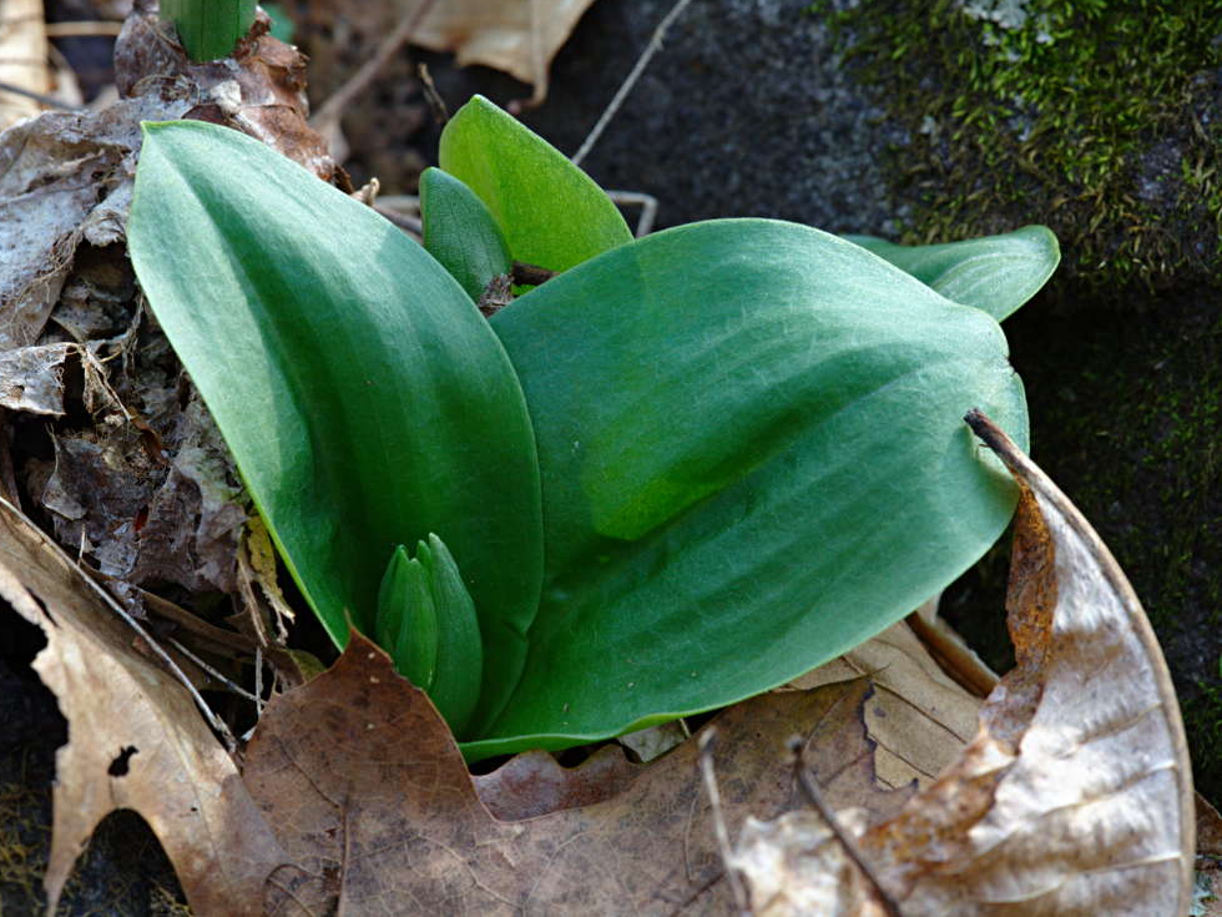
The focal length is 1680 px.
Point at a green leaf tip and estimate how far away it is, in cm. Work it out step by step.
Position in the image: (978, 266)
Endpoints: (846, 237), (1055, 268)
Size in the image = sqrt((1055 - 846)^2 + (268 - 237)^2) = 211 px
Physical size ≈ 3.7 cm
Depth = focal length * physical size / size in the image = 1680 * 3.7 / 211 = 29.5 cm
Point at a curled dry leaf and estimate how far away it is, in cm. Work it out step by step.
Position in the image: (463, 856)
Endpoints: (262, 805), (900, 794)
Size in the image = sqrt((900 - 262)^2 + (805 - 794)^2) = 638 px
Physical size ≈ 9.2 cm
Depth = focal length * physical size / size in the image = 1680 * 9.2 / 638 = 24.2 cm
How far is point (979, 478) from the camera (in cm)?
24.4
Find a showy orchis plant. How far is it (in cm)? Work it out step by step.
Position in the image: (584, 421)
Endpoints: (150, 302), (1010, 512)
Size in the image = sqrt((1010 - 150)^2 + (512 - 302)^2) = 885 px
Physical size ≈ 13.5 cm
Depth = focal length * physical size / size in the image = 1680 * 13.5 / 885 = 25.6 cm
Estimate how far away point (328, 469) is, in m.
0.261
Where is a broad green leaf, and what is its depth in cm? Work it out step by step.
Position in the image: (343, 379)
Endpoints: (162, 127), (524, 653)
Size in the image = sqrt((524 - 162)^2 + (653 - 127)^2) = 639 px
Physical size ≈ 9.7 cm
Depth = focal length * physical size / size in the image = 1680 * 9.7 / 639 = 25.5 cm
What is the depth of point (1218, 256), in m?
0.317
